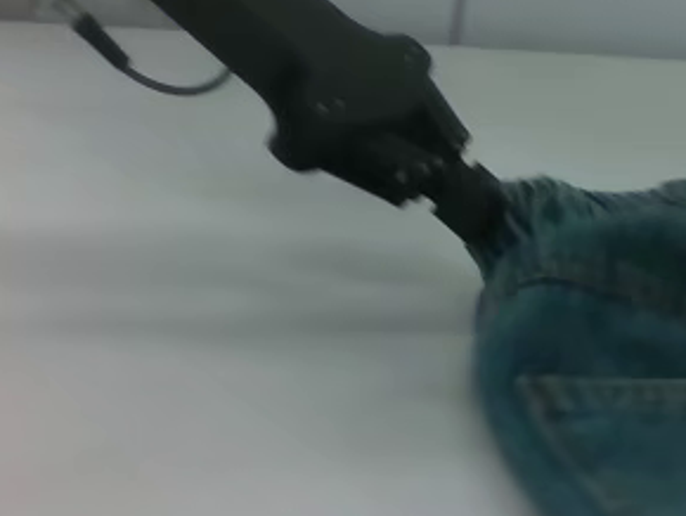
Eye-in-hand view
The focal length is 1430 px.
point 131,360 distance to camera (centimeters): 48.3
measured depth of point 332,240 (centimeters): 58.9
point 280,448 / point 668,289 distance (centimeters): 16.1
